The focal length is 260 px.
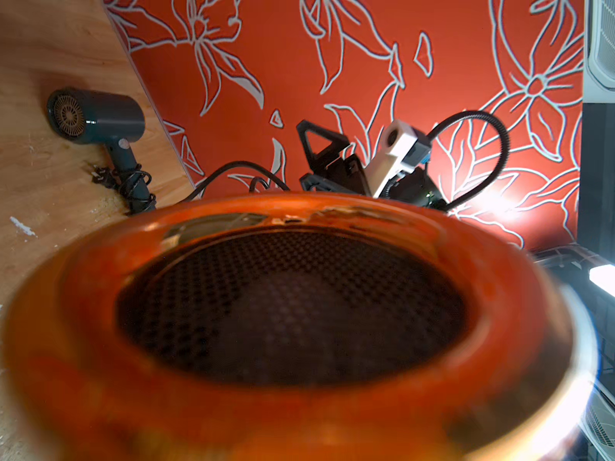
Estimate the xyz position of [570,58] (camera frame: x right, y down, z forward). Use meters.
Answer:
(0.571, -0.352, 0.592)

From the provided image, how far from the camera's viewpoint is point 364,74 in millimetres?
613

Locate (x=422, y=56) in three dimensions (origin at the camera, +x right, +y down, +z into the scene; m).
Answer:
(0.259, -0.371, 0.596)

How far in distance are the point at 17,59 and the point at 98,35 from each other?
0.680ft

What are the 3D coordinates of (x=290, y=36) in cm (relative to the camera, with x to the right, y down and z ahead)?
(-4.2, -42.2, 58.6)

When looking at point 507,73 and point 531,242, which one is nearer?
point 507,73

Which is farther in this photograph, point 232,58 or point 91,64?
point 232,58

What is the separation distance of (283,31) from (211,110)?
24.9 cm

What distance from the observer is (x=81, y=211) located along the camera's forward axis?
35.6 centimetres

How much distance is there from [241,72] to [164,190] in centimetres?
32.9

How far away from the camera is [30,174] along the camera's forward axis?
30.5cm

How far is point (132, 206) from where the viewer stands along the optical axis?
0.427 metres

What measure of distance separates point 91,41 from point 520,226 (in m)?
1.087

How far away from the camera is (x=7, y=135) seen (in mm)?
292

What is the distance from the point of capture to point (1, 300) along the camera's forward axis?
0.832ft

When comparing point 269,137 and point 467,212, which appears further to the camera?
point 467,212

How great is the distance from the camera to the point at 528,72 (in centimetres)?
60.4

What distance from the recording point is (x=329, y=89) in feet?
2.061

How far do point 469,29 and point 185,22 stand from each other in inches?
25.25

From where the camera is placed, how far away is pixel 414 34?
0.580 meters

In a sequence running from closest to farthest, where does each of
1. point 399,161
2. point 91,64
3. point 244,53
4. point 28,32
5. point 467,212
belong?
1. point 399,161
2. point 28,32
3. point 91,64
4. point 244,53
5. point 467,212

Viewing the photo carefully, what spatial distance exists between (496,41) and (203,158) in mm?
743

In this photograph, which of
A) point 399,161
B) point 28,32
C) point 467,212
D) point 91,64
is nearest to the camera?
point 399,161
